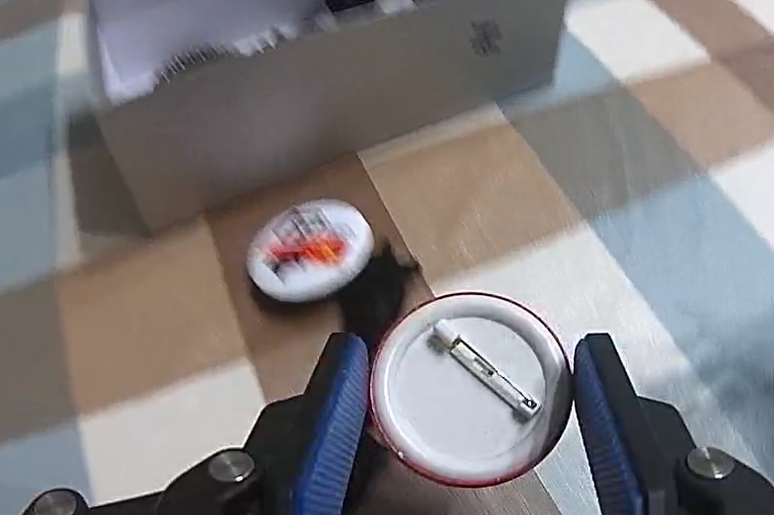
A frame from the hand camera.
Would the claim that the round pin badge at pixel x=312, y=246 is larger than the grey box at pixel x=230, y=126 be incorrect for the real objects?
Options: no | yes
yes
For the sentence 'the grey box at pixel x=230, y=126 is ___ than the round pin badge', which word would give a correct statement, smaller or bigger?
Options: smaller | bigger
bigger
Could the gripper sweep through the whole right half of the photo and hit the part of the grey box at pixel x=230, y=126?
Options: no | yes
no
